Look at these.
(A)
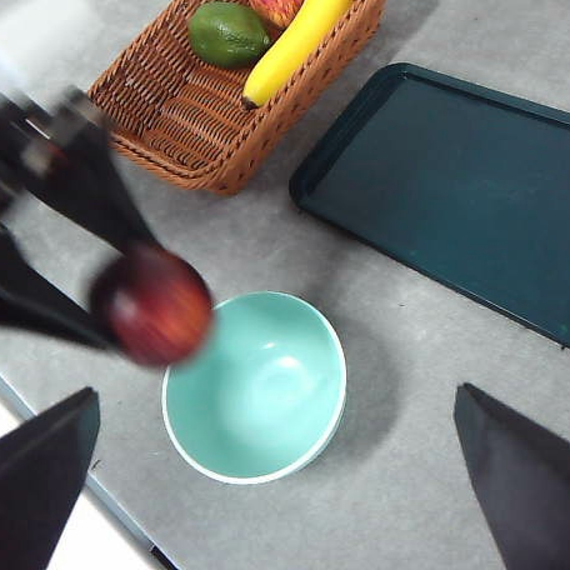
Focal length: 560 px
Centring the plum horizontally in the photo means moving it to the right.
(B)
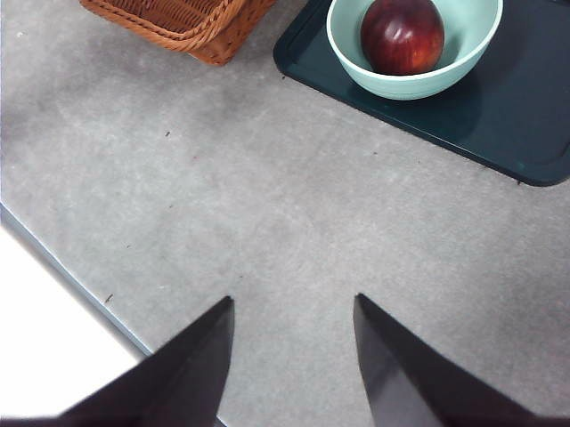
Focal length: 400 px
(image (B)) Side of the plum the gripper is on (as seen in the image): left
